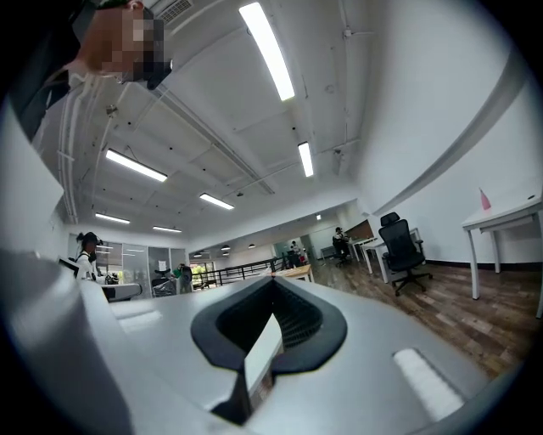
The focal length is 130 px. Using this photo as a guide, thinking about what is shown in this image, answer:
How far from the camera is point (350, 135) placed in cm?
240.0

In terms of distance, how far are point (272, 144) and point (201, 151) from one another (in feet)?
5.46

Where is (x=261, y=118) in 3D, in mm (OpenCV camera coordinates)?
(-246, -1780, 2078)

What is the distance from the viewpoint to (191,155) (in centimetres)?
253.9

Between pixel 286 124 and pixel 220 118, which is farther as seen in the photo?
pixel 286 124

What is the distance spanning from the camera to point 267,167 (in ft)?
11.58

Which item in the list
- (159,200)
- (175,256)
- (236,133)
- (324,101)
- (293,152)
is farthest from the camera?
(175,256)

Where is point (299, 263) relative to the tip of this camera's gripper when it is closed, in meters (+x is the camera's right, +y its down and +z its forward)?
(0.880, 1.704, 4.128)

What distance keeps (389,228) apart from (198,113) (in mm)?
3713

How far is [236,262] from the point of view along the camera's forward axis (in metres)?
6.33

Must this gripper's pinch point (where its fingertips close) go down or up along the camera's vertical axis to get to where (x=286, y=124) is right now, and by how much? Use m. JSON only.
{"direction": "up", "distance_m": 1.869}

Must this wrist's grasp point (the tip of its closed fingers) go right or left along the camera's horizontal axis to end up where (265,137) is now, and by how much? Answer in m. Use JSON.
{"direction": "left", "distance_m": 0.204}

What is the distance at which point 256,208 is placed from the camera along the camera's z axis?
16.353 ft

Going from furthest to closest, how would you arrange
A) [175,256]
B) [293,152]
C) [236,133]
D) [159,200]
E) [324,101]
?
[175,256] > [159,200] > [293,152] > [236,133] > [324,101]

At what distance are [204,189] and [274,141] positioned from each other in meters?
2.79

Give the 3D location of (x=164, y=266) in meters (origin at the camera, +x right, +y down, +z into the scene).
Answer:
(-4.888, 2.345, 4.371)

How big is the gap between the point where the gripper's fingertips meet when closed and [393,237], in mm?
2470

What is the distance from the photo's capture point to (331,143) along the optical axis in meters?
2.84

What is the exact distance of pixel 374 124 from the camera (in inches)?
67.60

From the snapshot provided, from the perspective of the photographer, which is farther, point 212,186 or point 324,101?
point 212,186

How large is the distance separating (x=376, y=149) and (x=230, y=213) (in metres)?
5.37

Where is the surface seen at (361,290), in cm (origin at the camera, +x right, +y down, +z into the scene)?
(167.0, 147.5, 195.9)

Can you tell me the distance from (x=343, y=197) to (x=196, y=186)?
4.79 meters

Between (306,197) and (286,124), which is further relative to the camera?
(306,197)

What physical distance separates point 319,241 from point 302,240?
0.80 meters

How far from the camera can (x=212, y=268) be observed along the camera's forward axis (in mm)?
5470

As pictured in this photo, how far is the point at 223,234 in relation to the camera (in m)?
5.28
